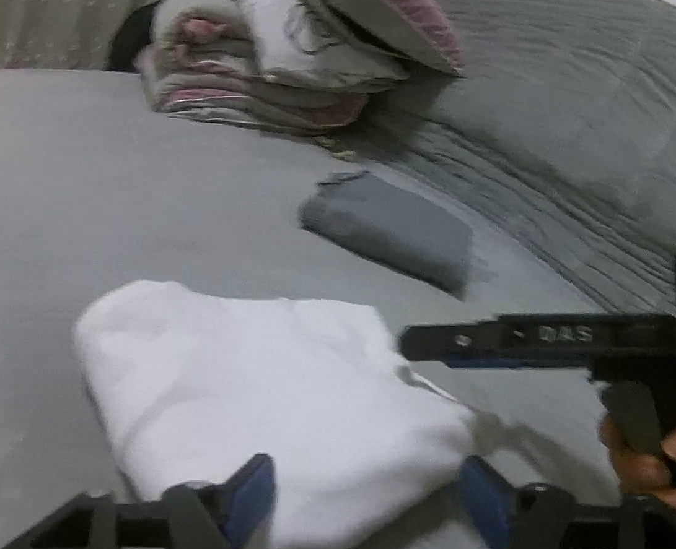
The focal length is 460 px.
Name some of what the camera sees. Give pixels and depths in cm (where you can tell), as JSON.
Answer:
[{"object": "quilted grey cover", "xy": [650, 123], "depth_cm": 65.7}, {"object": "white folded garment", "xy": [259, 389]}, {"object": "bed", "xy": [30, 216], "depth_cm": 34.7}]

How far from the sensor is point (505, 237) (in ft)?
2.510

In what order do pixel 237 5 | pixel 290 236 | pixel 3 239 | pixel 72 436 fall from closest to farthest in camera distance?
pixel 72 436 → pixel 3 239 → pixel 290 236 → pixel 237 5

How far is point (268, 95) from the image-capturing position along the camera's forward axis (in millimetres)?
940

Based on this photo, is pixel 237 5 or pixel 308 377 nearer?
pixel 308 377

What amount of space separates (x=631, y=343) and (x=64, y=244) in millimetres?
377

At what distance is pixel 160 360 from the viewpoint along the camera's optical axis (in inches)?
7.45

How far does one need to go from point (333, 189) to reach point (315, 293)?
20.4cm

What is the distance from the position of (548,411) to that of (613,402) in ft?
0.579

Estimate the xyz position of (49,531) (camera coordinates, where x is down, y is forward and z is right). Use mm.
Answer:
(47, 68, -58)

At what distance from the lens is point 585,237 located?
70.8cm

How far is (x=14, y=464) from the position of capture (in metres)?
0.155

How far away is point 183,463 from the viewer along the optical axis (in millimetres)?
150

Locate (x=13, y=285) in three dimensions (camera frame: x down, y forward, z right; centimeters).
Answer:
(-0.3, 26.1, -22.0)

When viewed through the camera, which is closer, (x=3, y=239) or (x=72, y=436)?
(x=72, y=436)

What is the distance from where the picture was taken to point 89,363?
7.45 inches

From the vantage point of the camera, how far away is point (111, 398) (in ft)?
0.569

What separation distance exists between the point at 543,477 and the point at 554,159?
2.098 feet
